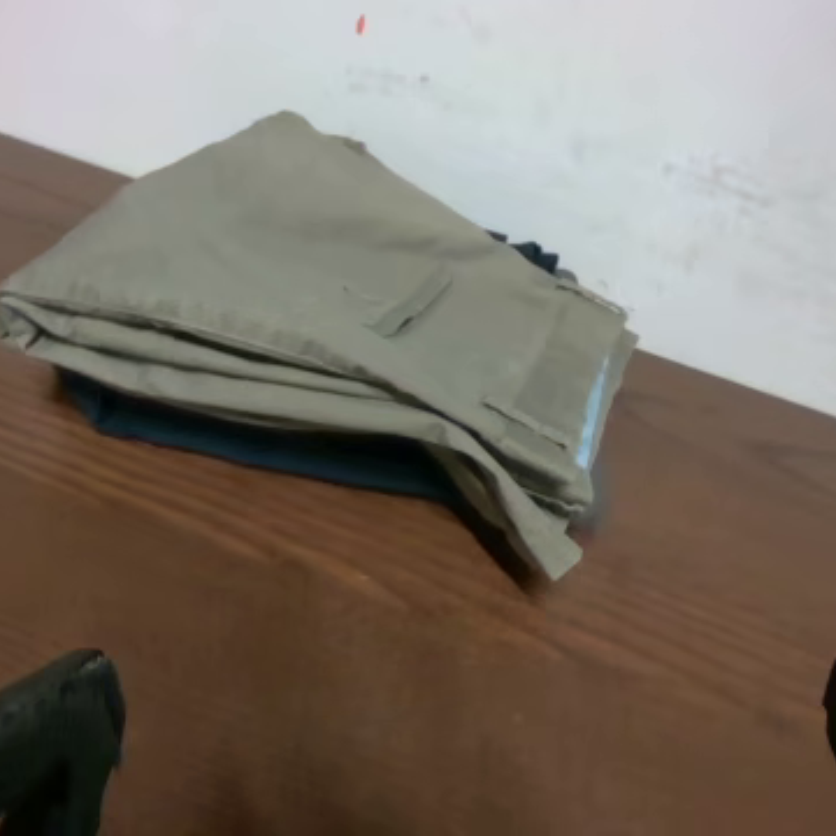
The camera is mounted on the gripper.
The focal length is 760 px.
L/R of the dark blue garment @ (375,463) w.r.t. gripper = left
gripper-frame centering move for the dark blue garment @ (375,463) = 5.1 cm to the left and 11.4 cm down
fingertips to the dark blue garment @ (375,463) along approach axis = 25.9 cm
